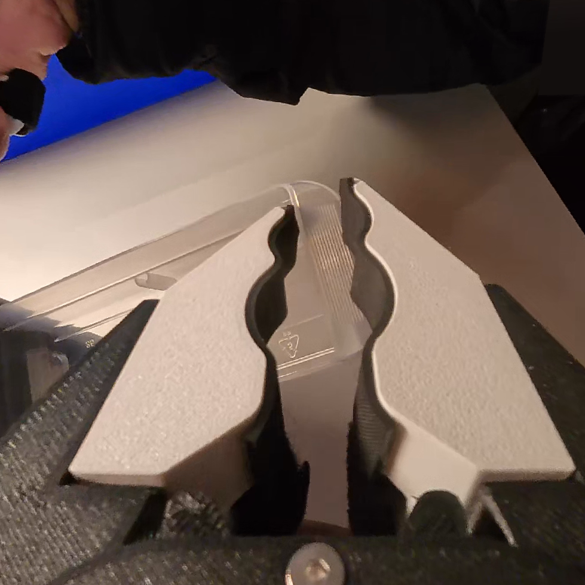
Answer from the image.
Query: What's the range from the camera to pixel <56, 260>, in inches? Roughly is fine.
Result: 14 inches
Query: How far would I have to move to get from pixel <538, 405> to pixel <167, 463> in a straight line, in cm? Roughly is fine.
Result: 5 centimeters
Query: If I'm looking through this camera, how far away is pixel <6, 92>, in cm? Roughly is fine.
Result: 20 centimeters
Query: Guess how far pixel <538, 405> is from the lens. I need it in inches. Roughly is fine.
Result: 3 inches
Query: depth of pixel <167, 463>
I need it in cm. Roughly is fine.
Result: 7 centimeters
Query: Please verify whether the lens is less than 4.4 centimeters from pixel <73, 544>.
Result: no
